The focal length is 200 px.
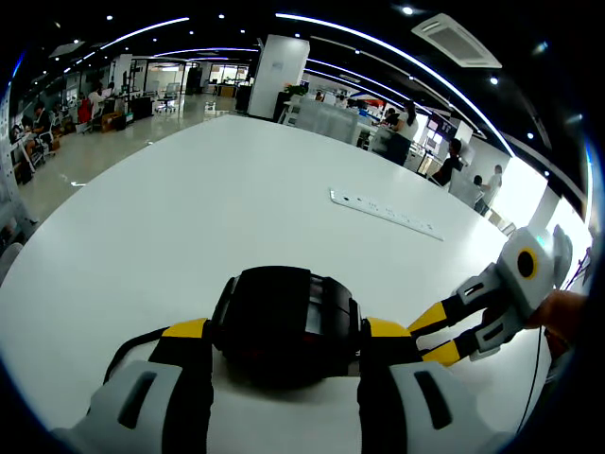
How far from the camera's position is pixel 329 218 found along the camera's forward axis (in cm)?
30.4

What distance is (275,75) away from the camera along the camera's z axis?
3.85m

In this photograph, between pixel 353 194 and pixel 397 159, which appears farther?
pixel 397 159

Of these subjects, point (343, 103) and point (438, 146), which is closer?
point (438, 146)

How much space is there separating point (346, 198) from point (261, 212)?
18.2cm

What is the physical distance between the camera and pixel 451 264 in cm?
30.4

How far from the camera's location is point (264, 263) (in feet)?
0.67

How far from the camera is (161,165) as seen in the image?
30.4cm

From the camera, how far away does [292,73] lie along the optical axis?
3.84 m

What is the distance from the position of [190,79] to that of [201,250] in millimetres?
6898

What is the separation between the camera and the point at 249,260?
202 millimetres

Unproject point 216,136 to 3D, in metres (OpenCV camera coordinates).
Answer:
(-0.218, -0.263, 0.488)

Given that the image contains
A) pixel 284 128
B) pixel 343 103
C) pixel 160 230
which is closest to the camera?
pixel 160 230

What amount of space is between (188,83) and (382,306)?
704.3 cm

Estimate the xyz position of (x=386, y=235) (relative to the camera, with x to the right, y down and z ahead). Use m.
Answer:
(0.156, 0.008, 0.313)

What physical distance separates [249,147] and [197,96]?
244.09 inches

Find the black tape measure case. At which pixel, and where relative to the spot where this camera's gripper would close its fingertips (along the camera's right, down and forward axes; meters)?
(285, 317), offset (-0.007, -0.021, -0.034)

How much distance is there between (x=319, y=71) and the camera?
4812 millimetres
